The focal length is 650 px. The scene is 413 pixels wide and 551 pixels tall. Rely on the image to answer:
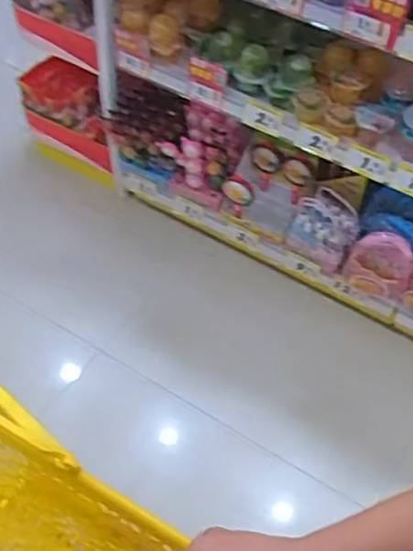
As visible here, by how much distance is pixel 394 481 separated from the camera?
4.867 feet

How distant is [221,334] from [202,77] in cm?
63.7

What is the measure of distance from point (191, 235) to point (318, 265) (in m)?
0.460

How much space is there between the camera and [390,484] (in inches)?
58.29

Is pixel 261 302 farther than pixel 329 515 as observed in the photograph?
Yes

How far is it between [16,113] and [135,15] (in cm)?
96.9

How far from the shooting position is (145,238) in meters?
1.911

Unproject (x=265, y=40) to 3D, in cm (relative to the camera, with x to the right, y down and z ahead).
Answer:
(14.9, -58.2, 166.1)

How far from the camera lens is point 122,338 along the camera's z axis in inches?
67.22

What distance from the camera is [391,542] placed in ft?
1.394

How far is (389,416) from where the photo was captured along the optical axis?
1548 millimetres

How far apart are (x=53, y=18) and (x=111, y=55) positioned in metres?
0.283

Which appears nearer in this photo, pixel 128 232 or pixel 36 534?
pixel 36 534

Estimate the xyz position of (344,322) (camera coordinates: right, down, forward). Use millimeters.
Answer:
(374, 128, 1760)

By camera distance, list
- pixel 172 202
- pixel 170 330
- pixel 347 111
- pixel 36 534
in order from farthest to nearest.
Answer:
pixel 172 202 > pixel 170 330 > pixel 347 111 > pixel 36 534

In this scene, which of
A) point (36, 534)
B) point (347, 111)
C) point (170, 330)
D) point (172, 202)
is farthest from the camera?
point (172, 202)

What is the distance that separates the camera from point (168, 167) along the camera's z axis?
1802 millimetres

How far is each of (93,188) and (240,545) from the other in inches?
67.92

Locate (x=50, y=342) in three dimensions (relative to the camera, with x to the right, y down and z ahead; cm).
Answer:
(-41.0, 17.8, 173.9)

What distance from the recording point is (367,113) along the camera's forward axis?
1.423m

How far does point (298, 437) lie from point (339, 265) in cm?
44.7

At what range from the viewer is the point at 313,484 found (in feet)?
4.970
